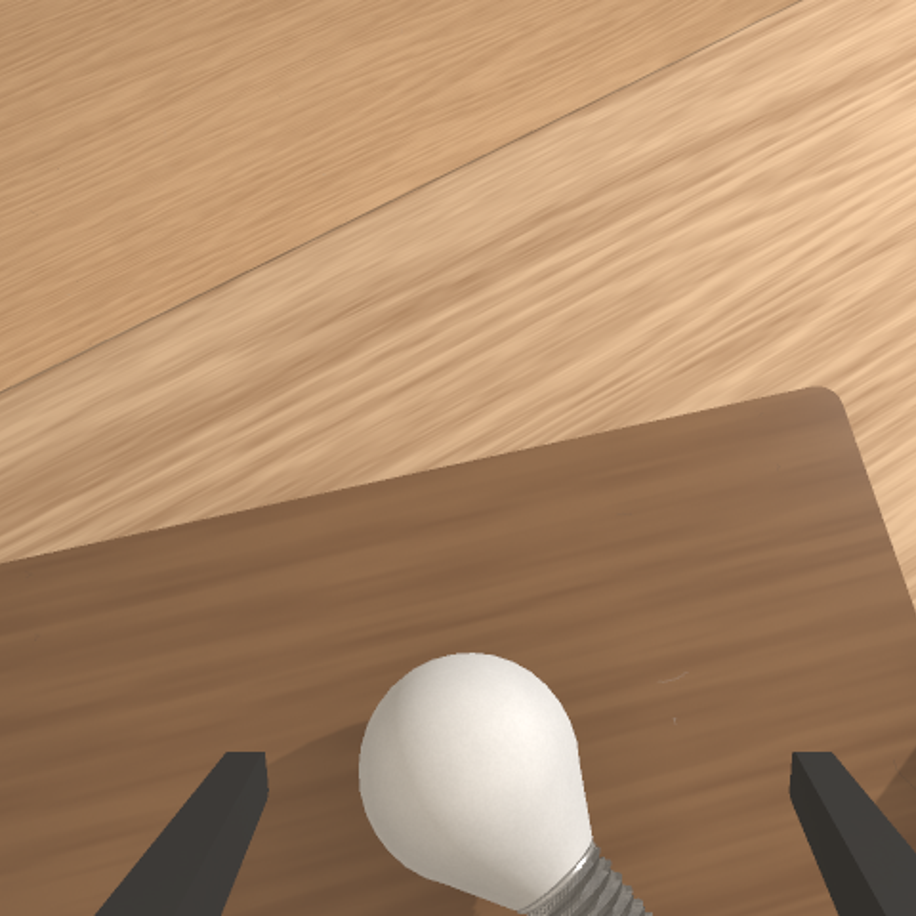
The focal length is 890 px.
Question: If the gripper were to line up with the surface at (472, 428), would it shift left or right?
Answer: left

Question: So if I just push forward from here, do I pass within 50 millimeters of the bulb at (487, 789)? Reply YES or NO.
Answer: YES

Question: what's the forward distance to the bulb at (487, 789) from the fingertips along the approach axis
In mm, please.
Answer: 33

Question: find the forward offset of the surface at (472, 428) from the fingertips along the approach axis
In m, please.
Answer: 0.135

